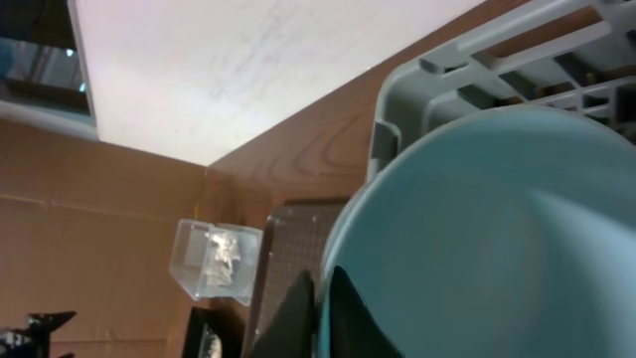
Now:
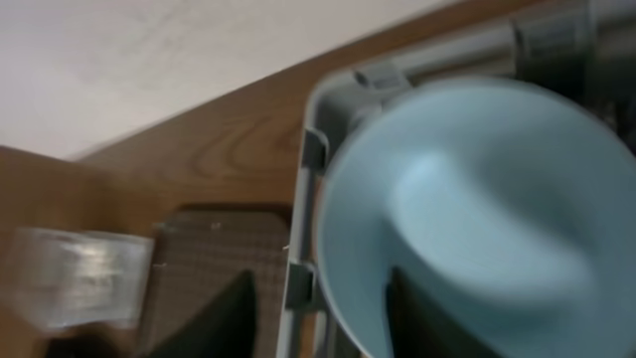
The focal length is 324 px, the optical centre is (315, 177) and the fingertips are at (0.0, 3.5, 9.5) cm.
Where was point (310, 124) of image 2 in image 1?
[379, 116]
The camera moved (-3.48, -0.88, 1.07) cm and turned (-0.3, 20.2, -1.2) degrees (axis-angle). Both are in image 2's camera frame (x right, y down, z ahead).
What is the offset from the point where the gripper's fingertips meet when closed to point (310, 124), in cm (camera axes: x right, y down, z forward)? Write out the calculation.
In image 1: (379, 116)
Lens distortion: small
With the camera's turn undone = (379, 116) rotated by (0.3, -20.2, 1.2) degrees = (265, 115)
Disparity in x = 265 − 310 = -45 px
Pixels from centre = 265 − 315 = -50 px
Depth = (focal length × move right − pixels from centre × move ahead) / disparity = (324 × (-3.48) − (-50) × 1.07) / (-45) = (-1127.52 − (-53.5)) / (-45) = -1074.02 / (-45) = 23.9 cm
Right of the camera = (x − centre x) × depth / focal length = (310 − 315) × 23.9 / 324 = -0.4 cm
Down from the camera = (y − centre y) × depth / focal length = (124 − 177) × 23.9 / 324 = -3.9 cm
Offset = (right, down, depth) − fingertips = (-0.4, -3.9, 23.9) − (0.0, 3.5, 9.5) = (-0.4, -7.4, 14.4) cm
Would closing now pinch that exact spot? no
